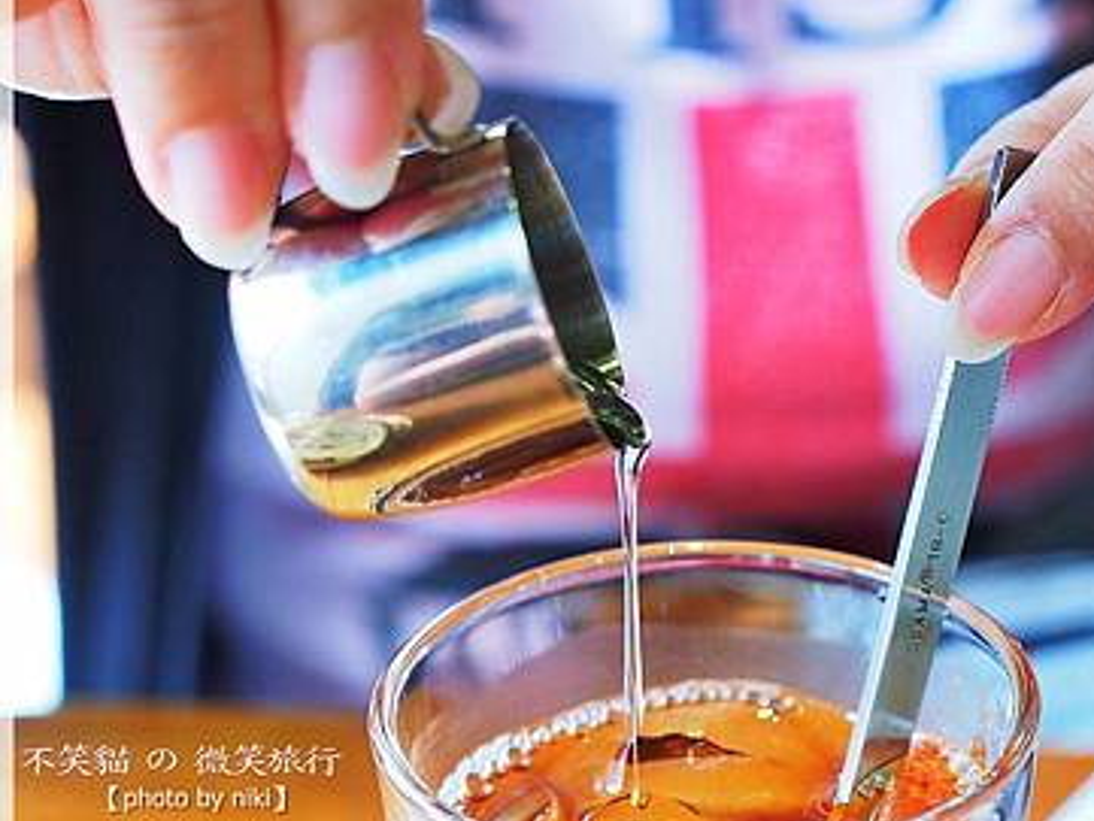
**Question:** To pick up the stainless steel milk pitcher at (431, 334), how wide is it across?
1: 2.2 centimetres
2: 7.8 centimetres
3: 14.7 centimetres
4: 4.1 centimetres
**Answer:** 4

**Question:** Give me the depth of the stainless steel milk pitcher at (431, 334).
1: 46.8 centimetres
2: 22.4 centimetres
**Answer:** 1

**Question:** Range to the metal stir stick at (928, 549)?
1: 47.3 centimetres
2: 66.5 centimetres
**Answer:** 1

